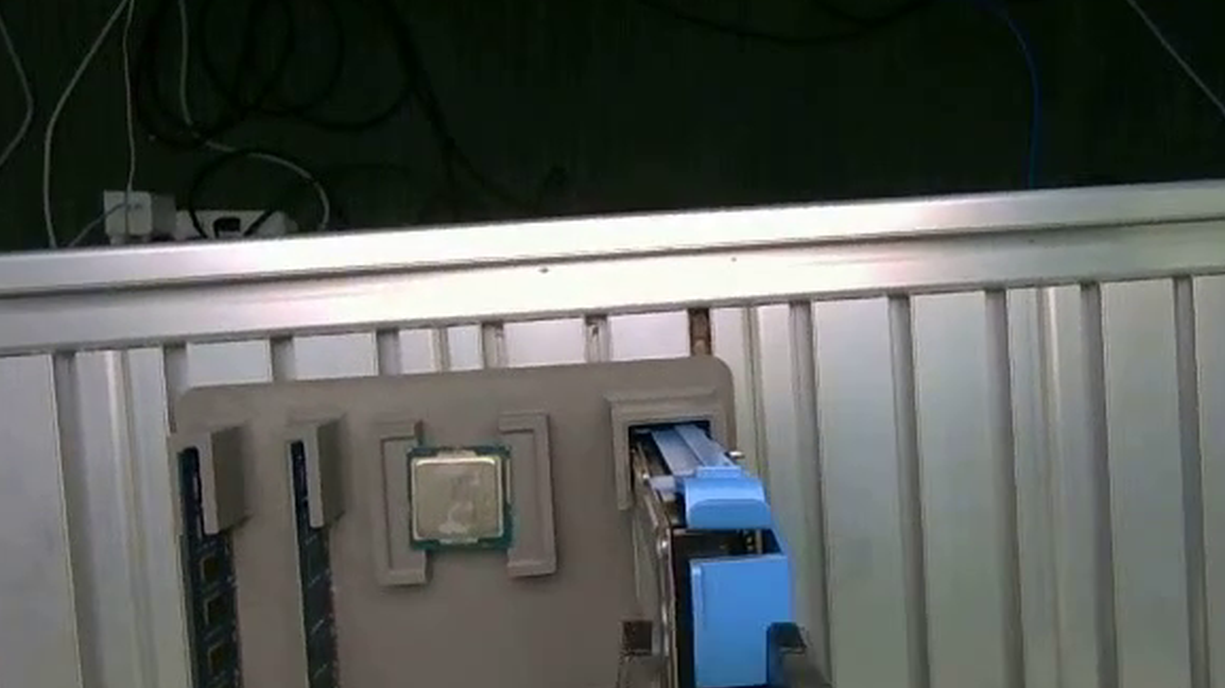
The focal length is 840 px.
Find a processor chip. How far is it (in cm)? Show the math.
Position in the image: (459, 500)
Opposite edges: (408, 499), (508, 496)
Size in pixels = √((508 − 408)² + (499 − 496)²) = 100 px
Real size ≈ 3.5 cm
Depth = focal length × real size / size in pixels = 840 × 3.5 / 100 = 29.4 cm
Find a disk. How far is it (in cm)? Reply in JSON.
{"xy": [716, 527], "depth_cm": 17.2}
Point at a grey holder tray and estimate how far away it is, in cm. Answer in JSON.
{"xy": [332, 400], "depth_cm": 30.8}
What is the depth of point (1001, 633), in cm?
33.7
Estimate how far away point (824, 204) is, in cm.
32.9
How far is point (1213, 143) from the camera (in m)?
1.21
